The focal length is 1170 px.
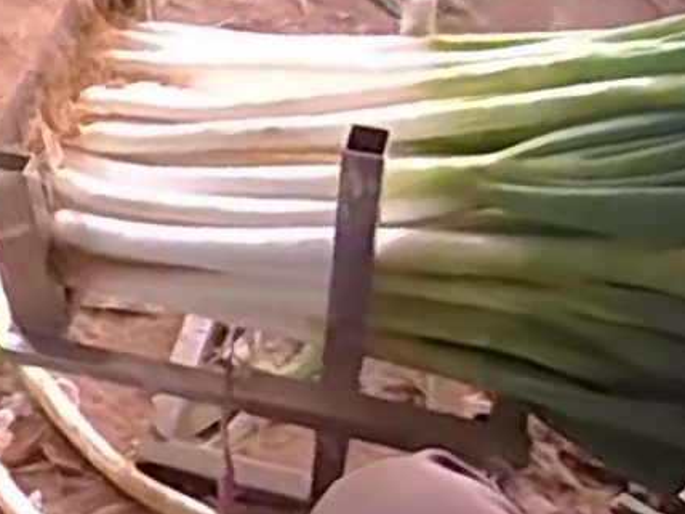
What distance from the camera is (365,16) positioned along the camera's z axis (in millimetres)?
1319

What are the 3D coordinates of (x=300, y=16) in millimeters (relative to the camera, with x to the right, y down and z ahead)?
(-51, -277, 1351)

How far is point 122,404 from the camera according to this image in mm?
1011

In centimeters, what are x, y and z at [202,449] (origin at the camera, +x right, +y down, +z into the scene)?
(-12.0, 16.2, 99.4)

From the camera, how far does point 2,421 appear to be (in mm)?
1006

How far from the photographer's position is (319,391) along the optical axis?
83.9cm

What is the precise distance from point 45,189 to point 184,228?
4.24 inches

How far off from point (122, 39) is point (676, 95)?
439mm

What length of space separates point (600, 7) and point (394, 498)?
860 mm

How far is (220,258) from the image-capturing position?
31.41 inches

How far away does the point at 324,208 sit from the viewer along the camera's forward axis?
0.750 m

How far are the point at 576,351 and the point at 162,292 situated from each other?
283 mm

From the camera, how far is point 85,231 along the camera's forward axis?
0.818 m

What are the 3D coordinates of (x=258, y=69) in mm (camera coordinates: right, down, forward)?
(-65, -143, 893)

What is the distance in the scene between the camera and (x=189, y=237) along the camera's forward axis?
0.799 m

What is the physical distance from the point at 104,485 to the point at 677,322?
1.647ft

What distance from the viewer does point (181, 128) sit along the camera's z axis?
856 millimetres

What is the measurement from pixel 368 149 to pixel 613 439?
271 millimetres
